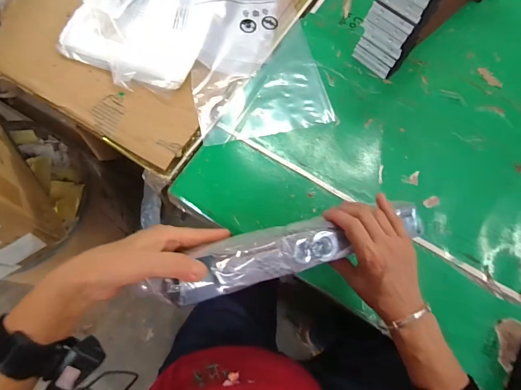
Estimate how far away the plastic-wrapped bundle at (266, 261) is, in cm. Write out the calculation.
Edges: (143, 290), (414, 208)
True span ≈ 33.7 cm
Apparent span = √((414 − 143)² + (290 − 208)²) = 283 px
Focal length ≈ 330 px
Distance from the camera = focal length × true span ÷ apparent span = 330 × 33.7 ÷ 283 = 39.3 cm
